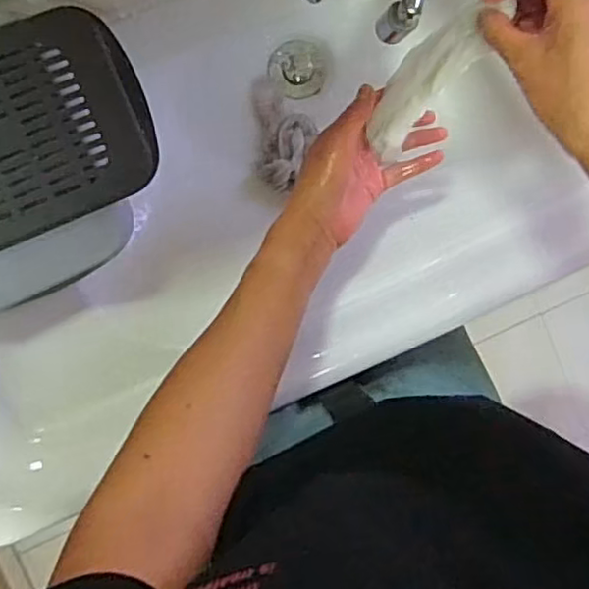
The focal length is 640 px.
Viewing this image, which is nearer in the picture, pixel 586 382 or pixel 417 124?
pixel 417 124

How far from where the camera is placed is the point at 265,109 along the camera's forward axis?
639mm

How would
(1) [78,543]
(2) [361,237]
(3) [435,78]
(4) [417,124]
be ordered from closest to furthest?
(1) [78,543] → (3) [435,78] → (4) [417,124] → (2) [361,237]

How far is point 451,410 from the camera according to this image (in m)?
0.399

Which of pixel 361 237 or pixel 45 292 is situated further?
pixel 361 237

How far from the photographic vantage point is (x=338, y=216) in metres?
0.503

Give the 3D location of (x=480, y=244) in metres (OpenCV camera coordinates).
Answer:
(0.172, -0.050, 0.600)

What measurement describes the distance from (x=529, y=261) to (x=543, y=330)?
3.258 ft

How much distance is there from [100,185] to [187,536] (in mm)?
240

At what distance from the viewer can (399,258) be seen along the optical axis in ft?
2.005

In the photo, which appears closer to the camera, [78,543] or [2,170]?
[78,543]

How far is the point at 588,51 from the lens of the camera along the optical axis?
0.348m

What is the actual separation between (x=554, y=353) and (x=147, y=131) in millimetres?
1281

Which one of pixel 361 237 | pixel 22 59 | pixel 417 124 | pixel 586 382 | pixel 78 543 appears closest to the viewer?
pixel 78 543

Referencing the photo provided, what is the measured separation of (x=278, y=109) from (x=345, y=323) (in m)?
0.228

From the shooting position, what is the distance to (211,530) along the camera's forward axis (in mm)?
389

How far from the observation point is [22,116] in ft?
1.450

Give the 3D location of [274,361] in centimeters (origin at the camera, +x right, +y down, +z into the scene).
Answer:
(-1.4, 4.0, 44.9)

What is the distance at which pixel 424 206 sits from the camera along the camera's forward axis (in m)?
0.622

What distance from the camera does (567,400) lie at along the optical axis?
1537 millimetres

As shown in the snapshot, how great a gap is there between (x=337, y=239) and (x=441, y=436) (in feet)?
0.565

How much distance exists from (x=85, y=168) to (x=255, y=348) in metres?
0.180

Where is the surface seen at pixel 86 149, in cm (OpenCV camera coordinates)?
(-15.2, -10.7, 45.9)
